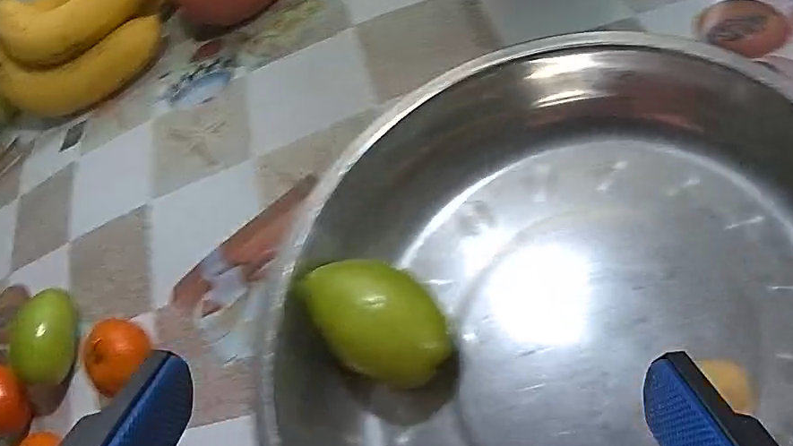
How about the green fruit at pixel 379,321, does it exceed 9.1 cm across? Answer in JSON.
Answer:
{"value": false}
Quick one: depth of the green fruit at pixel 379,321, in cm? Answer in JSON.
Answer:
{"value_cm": 17.3}
